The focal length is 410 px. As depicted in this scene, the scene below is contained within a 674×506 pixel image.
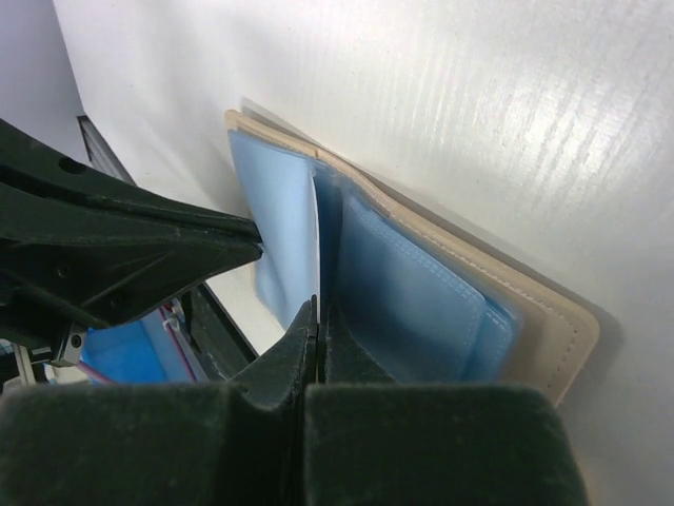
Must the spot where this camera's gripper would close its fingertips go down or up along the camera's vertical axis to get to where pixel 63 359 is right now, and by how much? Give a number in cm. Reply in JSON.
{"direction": "down", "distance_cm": 2.6}

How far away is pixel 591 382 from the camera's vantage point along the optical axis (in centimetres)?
9.1

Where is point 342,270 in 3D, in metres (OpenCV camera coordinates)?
(0.001, 0.005, 0.145)

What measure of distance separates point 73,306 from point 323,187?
12.2 cm

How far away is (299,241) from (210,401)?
13.4 centimetres

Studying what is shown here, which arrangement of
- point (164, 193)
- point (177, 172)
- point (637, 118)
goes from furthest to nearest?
point (164, 193)
point (177, 172)
point (637, 118)

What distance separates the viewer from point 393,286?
12.4 centimetres

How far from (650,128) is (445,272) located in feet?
0.173

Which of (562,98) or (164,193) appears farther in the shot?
(164,193)

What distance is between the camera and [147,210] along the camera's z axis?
17.3cm

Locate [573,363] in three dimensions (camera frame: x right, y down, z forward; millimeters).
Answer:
(53, 25, 93)

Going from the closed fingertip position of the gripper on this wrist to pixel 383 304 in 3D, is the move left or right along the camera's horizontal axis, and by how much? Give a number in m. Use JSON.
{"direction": "right", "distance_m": 0.020}

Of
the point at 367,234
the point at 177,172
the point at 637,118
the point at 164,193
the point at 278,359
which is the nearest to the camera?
the point at 637,118

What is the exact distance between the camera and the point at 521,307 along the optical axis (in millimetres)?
100

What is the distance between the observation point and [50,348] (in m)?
0.179

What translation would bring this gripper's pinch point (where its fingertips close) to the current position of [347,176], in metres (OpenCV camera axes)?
(0.008, -0.046, -0.011)

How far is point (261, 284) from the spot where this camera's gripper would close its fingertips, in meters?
0.070

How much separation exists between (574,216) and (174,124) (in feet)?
0.825

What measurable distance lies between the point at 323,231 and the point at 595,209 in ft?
0.282

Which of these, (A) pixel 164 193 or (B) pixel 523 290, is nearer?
(B) pixel 523 290

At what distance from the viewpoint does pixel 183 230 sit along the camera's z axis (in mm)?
177

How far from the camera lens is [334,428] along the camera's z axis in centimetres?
3.2

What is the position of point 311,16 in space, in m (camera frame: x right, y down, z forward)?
(-0.009, -0.074, 0.127)

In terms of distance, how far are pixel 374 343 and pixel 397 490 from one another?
0.108 m

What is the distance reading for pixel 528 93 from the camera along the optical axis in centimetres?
8.3

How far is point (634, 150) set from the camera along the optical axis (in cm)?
7.1
